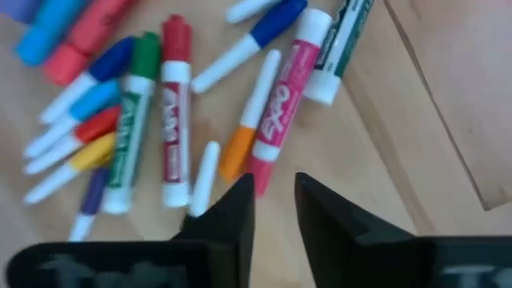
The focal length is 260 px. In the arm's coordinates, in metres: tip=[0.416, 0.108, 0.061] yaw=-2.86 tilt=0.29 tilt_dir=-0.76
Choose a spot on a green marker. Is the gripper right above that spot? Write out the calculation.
Green marker: at (139, 85)
Where the gripper would land: (284, 159)
Error right in the picture ≈ -0.090 m
Error up in the picture ≈ 0.048 m
Picture right, in the arm's axes = (cos(yaw), sin(yaw)) = (cos(-2.86), sin(-2.86)) = (-0.961, -0.278)
Picture up, in the arm's axes = (-sin(yaw), cos(yaw)) = (0.278, -0.961)
Move = error right × picture right + error up × picture up = -0.090 × (-0.961, -0.278) + 0.048 × (0.278, -0.961) = (0.100, -0.021) m
New position = tip + move = (0.416, 0.108) + (0.100, -0.021) = (0.516, 0.087) m
Length of the move = √(0.100² + (-0.021)²) = 0.102 m
Lined up (within 0.02 m)? 0.102 ≥ 0.02, so no
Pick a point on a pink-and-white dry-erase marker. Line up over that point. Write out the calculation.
Pink-and-white dry-erase marker: at (315, 19)
Where the gripper would land: (284, 159)
Error right in the picture ≈ 0.017 m
Error up in the picture ≈ 0.085 m
Picture right, in the arm's axes = (cos(yaw), sin(yaw)) = (cos(-2.86), sin(-2.86)) = (-0.961, -0.278)
Picture up, in the arm's axes = (-sin(yaw), cos(yaw)) = (0.278, -0.961)
Move = error right × picture right + error up × picture up = 0.017 × (-0.961, -0.278) + 0.085 × (0.278, -0.961) = (0.007, -0.086) m
New position = tip + move = (0.416, 0.108) + (0.007, -0.086) = (0.423, 0.022) m
Length of the move = √(0.007² + (-0.086)²) = 0.086 m
Lined up before moving (within 0.02 m)? 0.086 ≥ 0.02, so no
